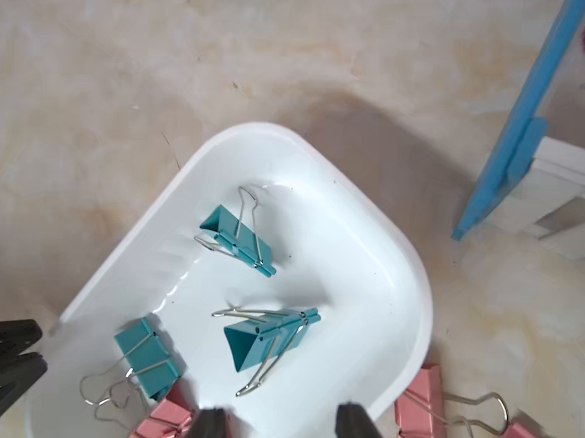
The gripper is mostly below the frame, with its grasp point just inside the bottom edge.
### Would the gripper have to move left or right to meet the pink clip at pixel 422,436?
right

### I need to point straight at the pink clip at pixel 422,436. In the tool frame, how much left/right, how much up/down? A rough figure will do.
8 centimeters right, 10 centimeters down

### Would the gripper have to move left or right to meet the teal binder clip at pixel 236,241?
left

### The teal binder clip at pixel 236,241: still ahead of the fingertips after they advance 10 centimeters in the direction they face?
yes

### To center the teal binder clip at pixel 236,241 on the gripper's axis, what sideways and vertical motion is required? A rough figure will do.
3 centimeters left, 3 centimeters down

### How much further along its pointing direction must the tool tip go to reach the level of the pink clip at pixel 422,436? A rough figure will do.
approximately 7 centimeters

